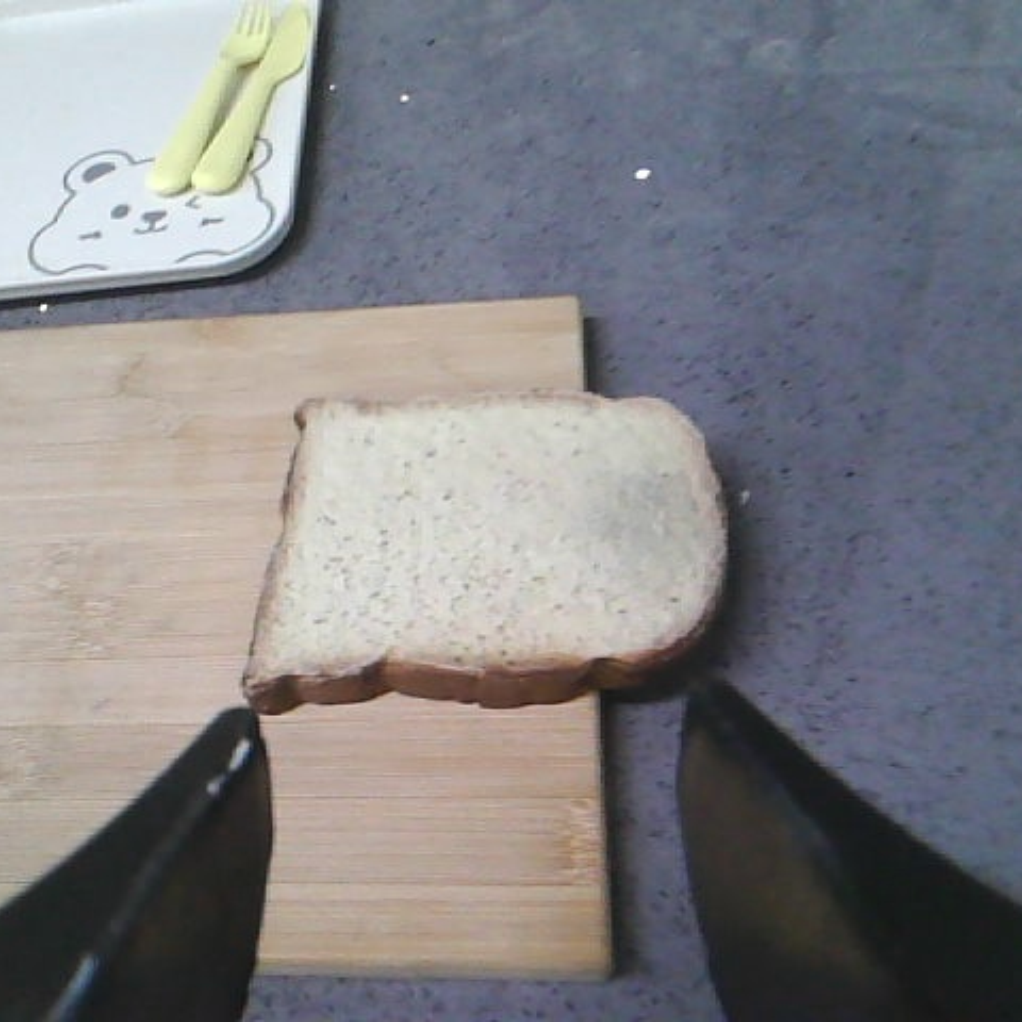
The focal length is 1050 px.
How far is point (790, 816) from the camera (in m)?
0.086
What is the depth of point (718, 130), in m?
0.480
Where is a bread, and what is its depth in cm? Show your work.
Location: (484, 548)
Opposite edges: (274, 556), (725, 543)
Size in pixels = √((725 − 274)² + (556 − 543)²) = 451 px
Real size ≈ 13.6 cm
Depth = focal length × real size / size in pixels = 1050 × 13.6 / 451 = 31.7 cm
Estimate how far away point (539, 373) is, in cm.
37.9
